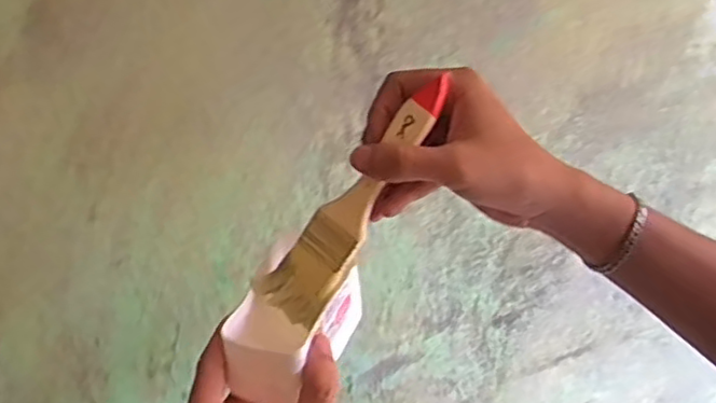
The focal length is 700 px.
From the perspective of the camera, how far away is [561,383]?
1.022 metres

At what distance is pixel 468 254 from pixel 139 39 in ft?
1.380

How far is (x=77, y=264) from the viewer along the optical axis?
0.589 metres

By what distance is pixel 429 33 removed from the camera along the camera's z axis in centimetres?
55.4

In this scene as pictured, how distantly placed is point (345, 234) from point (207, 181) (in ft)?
0.690

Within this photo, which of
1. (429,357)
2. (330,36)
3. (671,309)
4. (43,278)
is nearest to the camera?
(671,309)

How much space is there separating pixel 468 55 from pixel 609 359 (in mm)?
622

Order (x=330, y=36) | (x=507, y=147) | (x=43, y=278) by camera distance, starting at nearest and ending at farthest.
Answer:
(x=507, y=147), (x=330, y=36), (x=43, y=278)

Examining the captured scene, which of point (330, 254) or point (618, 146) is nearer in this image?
point (330, 254)

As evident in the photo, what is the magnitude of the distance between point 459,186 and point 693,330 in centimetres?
18.6

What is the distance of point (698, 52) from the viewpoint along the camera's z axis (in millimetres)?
660

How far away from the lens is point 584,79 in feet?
2.101

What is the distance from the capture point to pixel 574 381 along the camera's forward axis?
3.390 ft

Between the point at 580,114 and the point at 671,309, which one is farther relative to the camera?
the point at 580,114

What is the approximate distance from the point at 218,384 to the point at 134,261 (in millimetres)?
240

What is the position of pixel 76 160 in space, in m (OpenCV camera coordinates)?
(-0.213, -0.031, 0.529)

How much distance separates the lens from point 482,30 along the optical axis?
0.568m

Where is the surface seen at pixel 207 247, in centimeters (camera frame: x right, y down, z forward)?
(-13.5, 4.1, 62.6)

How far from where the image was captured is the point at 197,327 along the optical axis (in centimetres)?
68.6

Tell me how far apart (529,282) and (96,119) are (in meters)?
0.525

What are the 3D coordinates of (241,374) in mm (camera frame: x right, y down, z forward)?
(-70, 104, 419)

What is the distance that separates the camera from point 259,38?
51.1 centimetres
